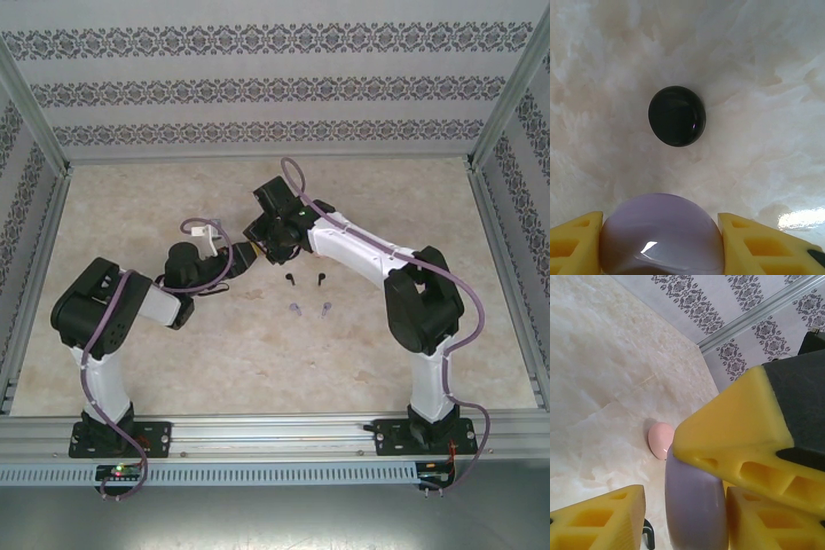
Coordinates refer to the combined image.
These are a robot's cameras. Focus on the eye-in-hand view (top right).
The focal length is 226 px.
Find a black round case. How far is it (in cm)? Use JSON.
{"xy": [677, 116], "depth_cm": 17.2}
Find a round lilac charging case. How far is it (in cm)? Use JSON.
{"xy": [662, 235], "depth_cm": 7.9}
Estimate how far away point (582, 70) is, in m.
0.243
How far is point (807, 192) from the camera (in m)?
0.156
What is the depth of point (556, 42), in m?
0.252
